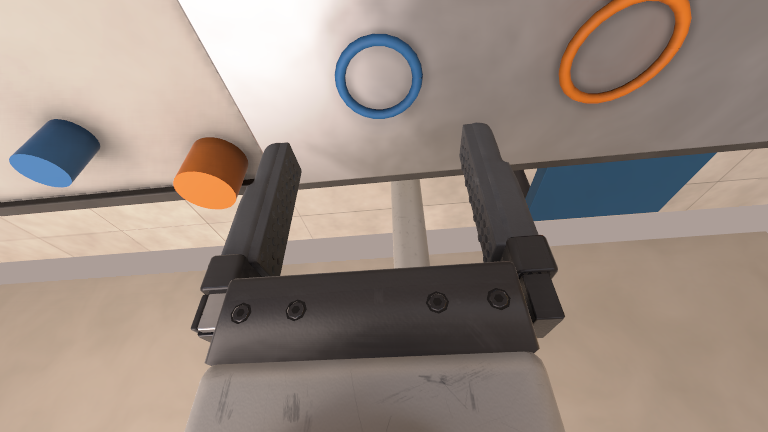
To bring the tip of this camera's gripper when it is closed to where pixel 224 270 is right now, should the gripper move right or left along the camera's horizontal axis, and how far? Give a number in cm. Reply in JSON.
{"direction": "left", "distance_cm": 4.2}

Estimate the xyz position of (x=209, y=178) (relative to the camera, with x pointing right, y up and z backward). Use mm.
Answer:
(-117, 25, -204)

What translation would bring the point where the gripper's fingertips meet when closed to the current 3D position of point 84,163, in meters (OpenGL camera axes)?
(-0.205, 0.008, -0.084)

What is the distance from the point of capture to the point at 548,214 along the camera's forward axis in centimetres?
74.5

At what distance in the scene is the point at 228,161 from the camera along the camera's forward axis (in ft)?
0.707

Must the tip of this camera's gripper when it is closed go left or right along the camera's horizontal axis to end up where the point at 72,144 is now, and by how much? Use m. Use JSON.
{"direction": "left", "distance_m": 0.205}

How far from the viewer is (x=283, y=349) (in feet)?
0.209

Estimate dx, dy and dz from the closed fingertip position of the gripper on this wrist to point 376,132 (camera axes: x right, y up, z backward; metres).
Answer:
(-0.002, 0.028, -0.077)

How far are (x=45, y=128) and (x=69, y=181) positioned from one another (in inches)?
1.43

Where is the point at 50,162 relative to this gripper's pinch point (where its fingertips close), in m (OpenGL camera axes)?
(-0.205, 0.005, -0.063)

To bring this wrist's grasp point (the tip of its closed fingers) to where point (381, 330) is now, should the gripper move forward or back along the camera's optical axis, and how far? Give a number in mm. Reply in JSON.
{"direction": "back", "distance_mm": 64}

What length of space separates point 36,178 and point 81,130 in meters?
0.041

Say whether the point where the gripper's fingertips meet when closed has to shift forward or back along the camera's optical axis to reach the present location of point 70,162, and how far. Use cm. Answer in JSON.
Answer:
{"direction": "forward", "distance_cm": 7.3}

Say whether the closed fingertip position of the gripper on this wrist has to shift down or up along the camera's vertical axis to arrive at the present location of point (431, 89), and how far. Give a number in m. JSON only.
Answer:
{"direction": "up", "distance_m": 0.047}

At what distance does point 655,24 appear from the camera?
15.4cm

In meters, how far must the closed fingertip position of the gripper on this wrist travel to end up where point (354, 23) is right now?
0.073

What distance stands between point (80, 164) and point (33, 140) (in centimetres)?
2.4

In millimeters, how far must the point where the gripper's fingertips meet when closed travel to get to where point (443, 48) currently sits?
78

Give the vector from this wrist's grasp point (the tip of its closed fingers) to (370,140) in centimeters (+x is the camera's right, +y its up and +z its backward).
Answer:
(-0.6, 2.4, -8.2)

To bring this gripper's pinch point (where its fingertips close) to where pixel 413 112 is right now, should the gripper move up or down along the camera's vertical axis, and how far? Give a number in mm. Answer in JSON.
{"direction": "up", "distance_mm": 37}
